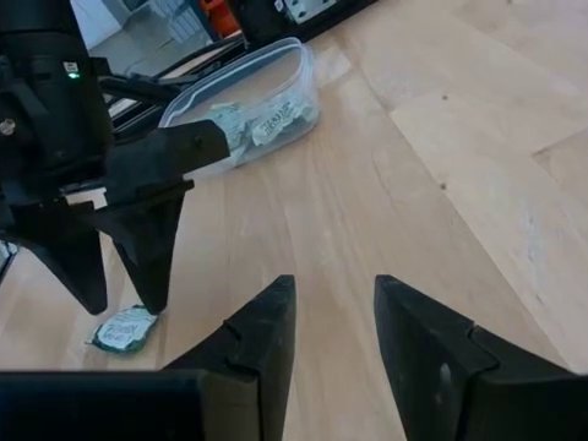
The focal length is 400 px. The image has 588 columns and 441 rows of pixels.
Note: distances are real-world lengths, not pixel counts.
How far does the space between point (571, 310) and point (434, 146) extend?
0.417ft

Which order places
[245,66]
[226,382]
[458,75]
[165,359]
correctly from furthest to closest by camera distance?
1. [245,66]
2. [458,75]
3. [165,359]
4. [226,382]

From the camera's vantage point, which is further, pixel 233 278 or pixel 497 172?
pixel 233 278

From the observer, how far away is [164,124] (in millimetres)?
352

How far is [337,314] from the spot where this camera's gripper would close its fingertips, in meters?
0.099

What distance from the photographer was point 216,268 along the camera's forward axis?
0.890 feet

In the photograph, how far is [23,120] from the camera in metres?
0.179

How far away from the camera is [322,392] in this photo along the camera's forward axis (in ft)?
0.590

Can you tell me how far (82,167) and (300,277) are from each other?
0.428ft

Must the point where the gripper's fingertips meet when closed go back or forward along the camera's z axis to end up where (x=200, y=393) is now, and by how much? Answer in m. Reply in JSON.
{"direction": "back", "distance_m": 0.074}

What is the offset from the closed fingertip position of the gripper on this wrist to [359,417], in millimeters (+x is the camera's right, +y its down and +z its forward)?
(17, 63, 56)

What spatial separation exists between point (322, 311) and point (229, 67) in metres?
0.272

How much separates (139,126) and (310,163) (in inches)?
11.45

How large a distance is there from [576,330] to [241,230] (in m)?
0.201

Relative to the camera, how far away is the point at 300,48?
1.046ft

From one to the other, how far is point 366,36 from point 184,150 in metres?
0.297

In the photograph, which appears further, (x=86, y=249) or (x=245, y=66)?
(x=245, y=66)

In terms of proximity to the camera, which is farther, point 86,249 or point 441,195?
point 86,249

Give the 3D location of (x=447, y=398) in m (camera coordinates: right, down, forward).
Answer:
(0.026, 0.030, 0.065)

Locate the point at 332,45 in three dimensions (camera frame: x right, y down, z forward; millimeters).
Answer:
(41, -185, 422)

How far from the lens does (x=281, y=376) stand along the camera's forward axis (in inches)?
3.09

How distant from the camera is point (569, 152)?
7.91 inches

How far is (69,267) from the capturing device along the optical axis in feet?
0.793

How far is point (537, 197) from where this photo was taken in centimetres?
19.3

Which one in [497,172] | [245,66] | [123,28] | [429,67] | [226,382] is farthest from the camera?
[123,28]

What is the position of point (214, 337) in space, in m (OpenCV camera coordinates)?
(-0.014, 0.020, 0.069)

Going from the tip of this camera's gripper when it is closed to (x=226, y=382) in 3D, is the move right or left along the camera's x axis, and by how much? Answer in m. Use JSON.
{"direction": "left", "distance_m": 0.018}
